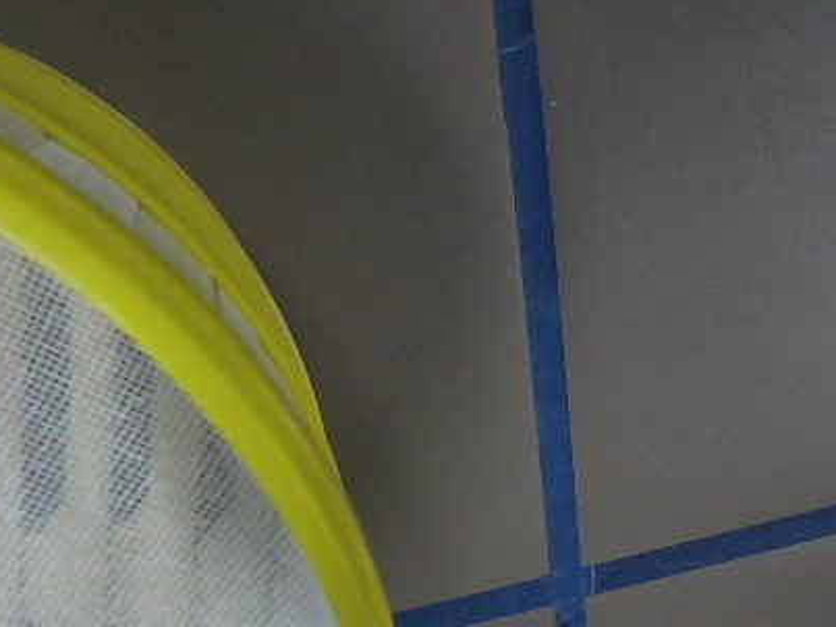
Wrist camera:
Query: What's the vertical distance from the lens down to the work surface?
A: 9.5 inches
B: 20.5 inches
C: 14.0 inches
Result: A
